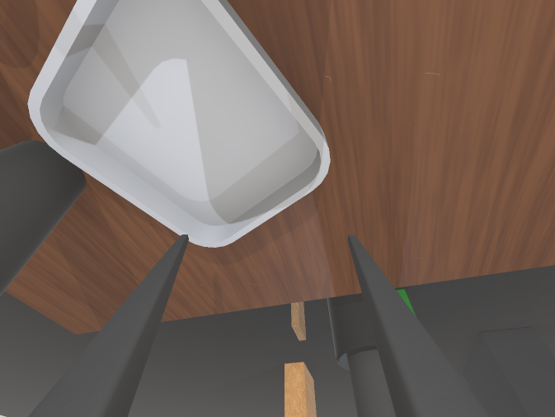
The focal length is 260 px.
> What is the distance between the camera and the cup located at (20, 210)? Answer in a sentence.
The cup located at (20, 210) appears at a camera distance of 5.3 inches.
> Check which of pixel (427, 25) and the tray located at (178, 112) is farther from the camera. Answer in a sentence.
Comparing the tray located at (178, 112) and pixel (427, 25), the more distant object is the tray located at (178, 112).
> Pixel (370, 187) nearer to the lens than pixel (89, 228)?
Yes.
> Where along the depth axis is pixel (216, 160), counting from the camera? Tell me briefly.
Pixel (216, 160) has a depth from the camera of 6.8 inches.
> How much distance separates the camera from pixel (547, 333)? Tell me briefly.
The camera's distance to pixel (547, 333) comes out to 67.6 inches.
